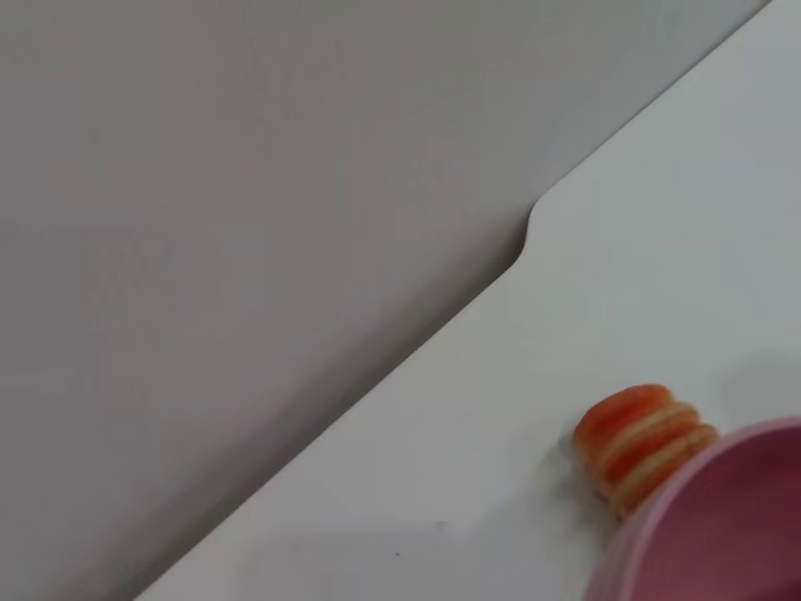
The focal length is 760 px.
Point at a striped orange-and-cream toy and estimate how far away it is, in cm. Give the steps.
Location: (638, 435)
Edges: (590, 478), (678, 402)
Span in the image = √((678 - 590)² + (478 - 402)²) = 116 px
Real span ≈ 5.2 cm
Distance from the camera = focal length × real span / span in the image = 760 × 5.2 / 116 = 34.1 cm
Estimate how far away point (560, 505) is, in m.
0.36
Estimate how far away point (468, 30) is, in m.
0.35
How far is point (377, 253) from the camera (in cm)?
39.2
